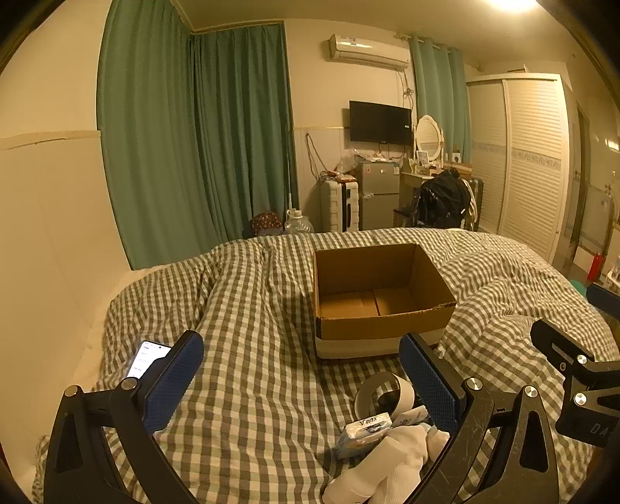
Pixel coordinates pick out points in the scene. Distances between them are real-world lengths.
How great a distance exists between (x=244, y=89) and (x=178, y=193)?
54.79 inches

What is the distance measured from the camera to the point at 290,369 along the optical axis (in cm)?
32.3

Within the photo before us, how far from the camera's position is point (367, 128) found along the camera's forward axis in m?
2.101

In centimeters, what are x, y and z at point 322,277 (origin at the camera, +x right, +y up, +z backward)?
(4.5, -2.5, -49.1)

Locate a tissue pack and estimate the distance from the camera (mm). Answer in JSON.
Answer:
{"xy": [362, 430], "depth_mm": 194}

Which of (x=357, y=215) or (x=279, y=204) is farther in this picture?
(x=279, y=204)

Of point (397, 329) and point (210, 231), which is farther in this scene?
point (210, 231)

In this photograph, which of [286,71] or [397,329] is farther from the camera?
[286,71]

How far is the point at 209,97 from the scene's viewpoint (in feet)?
5.950

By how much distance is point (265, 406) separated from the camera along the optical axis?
0.240 m

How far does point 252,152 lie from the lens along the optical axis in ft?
7.205

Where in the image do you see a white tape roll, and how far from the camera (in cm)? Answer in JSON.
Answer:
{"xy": [384, 394], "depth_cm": 29.1}

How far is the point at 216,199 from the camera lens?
226.2 centimetres

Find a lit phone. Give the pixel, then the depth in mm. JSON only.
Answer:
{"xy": [145, 359], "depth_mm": 308}

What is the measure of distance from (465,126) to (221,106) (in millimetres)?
2935

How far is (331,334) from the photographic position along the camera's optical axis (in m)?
0.324

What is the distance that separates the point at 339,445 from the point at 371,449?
4.3 centimetres

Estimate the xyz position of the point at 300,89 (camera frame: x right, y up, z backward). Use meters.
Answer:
(0.000, 1.766, -1.920)

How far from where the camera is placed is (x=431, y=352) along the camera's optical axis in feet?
0.276

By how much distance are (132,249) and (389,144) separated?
2.505 meters
